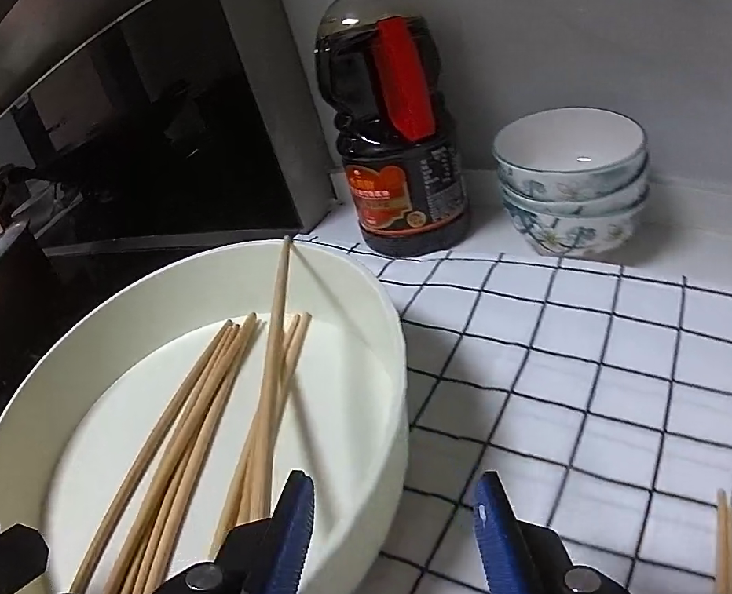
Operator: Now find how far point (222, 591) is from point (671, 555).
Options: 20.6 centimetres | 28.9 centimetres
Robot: 20.6 centimetres
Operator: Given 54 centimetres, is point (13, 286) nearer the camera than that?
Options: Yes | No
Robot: Yes
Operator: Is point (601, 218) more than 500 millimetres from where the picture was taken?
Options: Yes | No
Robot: No
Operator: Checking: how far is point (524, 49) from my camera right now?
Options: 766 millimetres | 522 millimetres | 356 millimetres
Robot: 356 millimetres
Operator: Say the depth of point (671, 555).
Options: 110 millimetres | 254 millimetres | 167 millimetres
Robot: 167 millimetres
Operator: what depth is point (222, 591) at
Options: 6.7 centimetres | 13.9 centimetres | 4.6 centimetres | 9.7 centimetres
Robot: 6.7 centimetres
